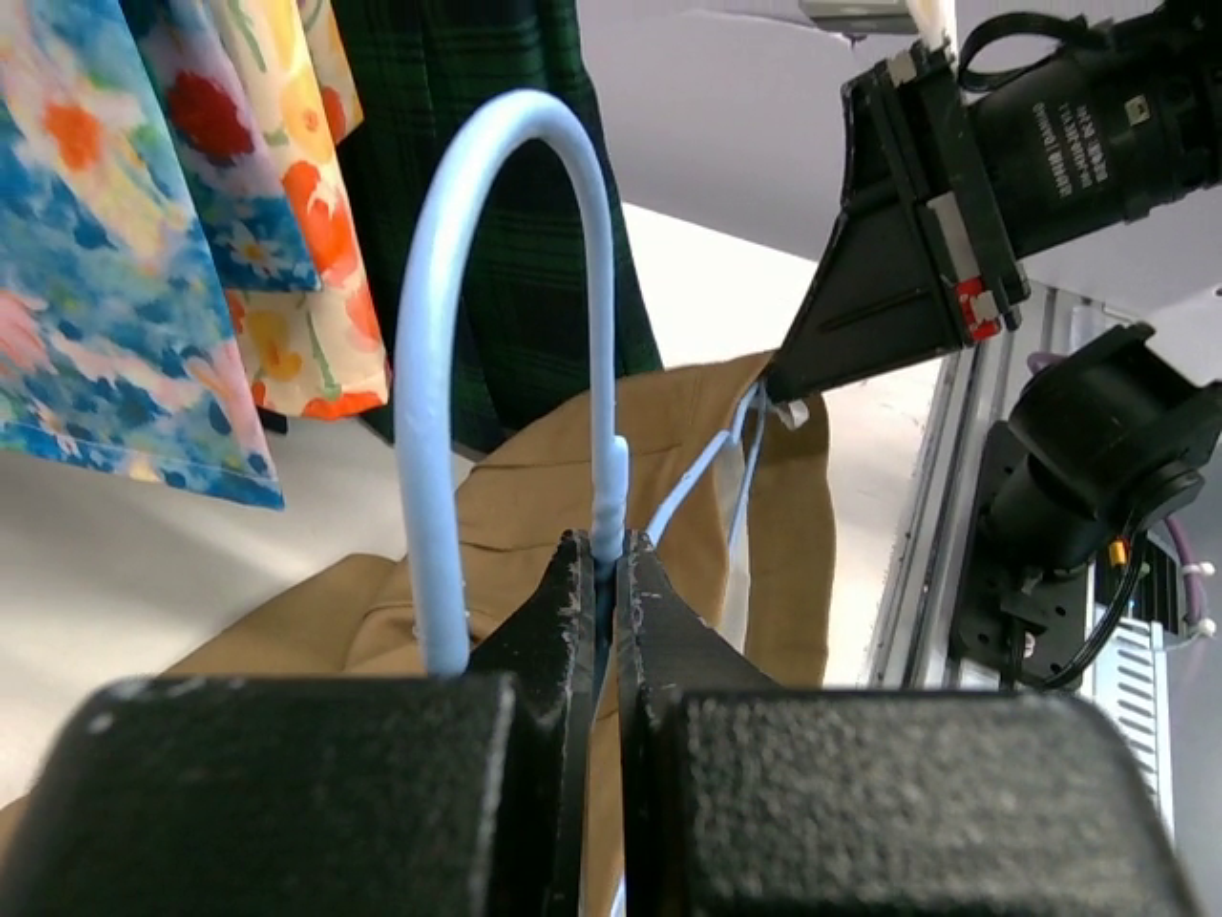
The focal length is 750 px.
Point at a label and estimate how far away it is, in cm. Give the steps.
Pixel: (1075, 157)
Endpoints: (1061, 104), (1084, 189)
Span in pixels = √((1084 − 1061)² + (189 − 104)²) = 88 px
Real span ≈ 2.6 cm
Depth = focal length × real span ÷ span in pixels = 750 × 2.6 ÷ 88 = 22.2 cm
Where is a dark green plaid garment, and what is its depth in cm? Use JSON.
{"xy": [430, 58], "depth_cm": 30.0}
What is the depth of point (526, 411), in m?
0.449
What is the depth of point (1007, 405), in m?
0.569
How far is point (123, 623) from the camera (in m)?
0.398
